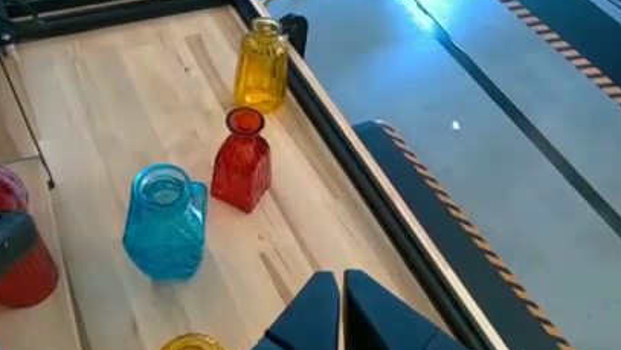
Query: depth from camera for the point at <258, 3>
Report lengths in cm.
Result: 74.1 cm
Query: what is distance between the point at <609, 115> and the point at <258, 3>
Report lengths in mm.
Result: 1925 mm
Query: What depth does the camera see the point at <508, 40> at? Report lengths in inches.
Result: 92.3 in
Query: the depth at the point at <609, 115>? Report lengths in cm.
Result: 213.2 cm
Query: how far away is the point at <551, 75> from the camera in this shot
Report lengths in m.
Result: 2.233 m
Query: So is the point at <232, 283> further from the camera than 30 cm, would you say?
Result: yes
